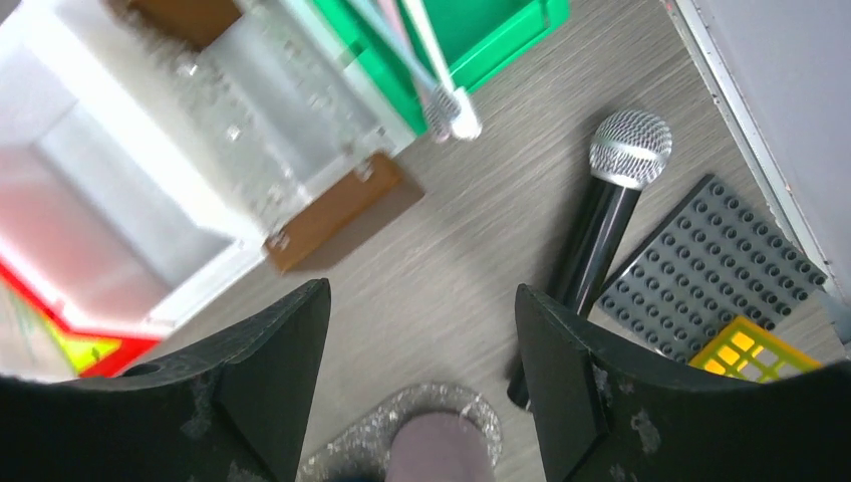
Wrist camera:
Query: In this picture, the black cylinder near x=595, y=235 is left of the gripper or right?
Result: right
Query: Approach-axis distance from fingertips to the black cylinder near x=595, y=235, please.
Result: 0.111 metres
